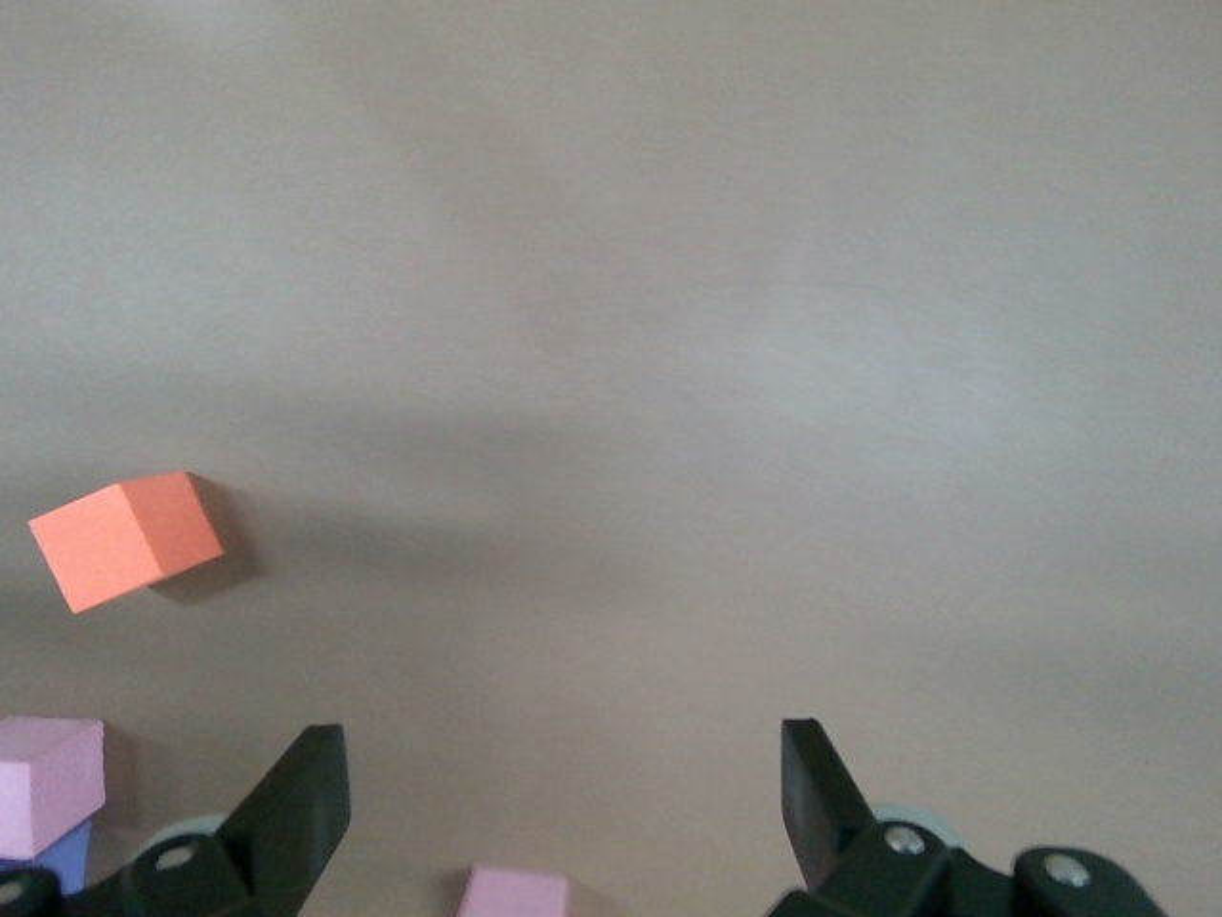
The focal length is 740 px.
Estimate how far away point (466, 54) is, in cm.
44.4
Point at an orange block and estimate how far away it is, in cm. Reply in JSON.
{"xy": [126, 539], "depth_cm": 41.5}
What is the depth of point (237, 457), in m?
0.47
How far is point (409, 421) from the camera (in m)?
0.47
